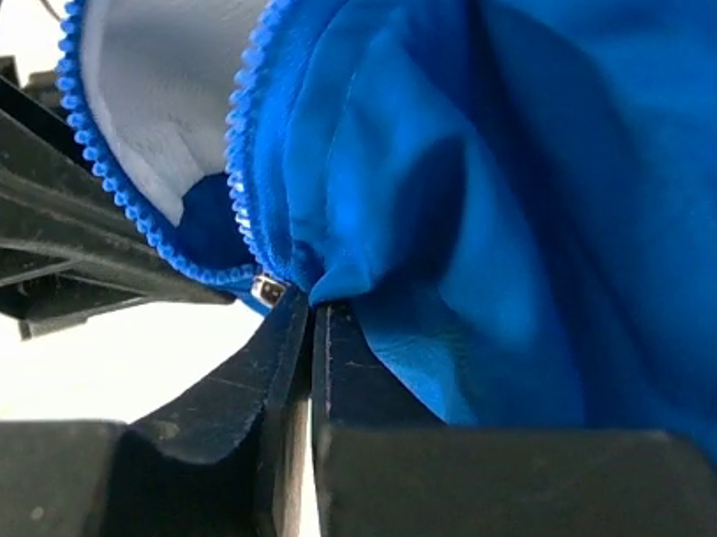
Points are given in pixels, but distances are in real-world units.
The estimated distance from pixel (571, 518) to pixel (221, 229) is 14 cm.
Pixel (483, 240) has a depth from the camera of 12 cm.
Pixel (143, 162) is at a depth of 16 cm.
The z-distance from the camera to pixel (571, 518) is 3 cm.
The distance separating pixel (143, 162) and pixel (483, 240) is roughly 8 cm.
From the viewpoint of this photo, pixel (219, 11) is 15 cm away.
